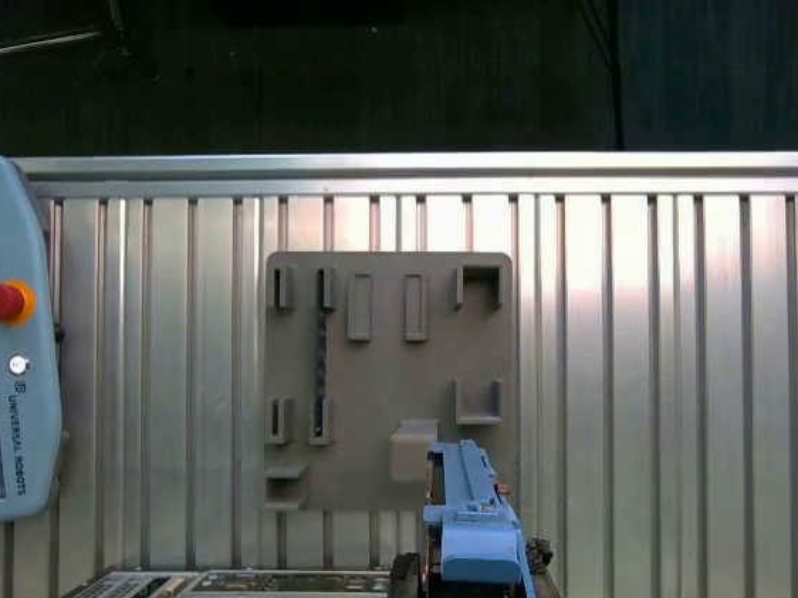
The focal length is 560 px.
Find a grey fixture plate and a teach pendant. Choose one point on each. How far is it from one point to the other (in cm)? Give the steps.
Grey fixture plate: at (391, 379), depth: about 46.6 cm
Teach pendant: at (10, 337), depth: about 44.0 cm
Gap across the image: about 30.2 cm
Depth gap = 46.6 - 44.0 = 2.6 cm
Distance = sqrt(gap across the image^2 + depth gap^2) = sqrt(30.2^2 + 2.6^2) = 30.3 cm
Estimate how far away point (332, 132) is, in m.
1.296
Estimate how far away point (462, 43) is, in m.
1.295
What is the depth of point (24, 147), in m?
1.308
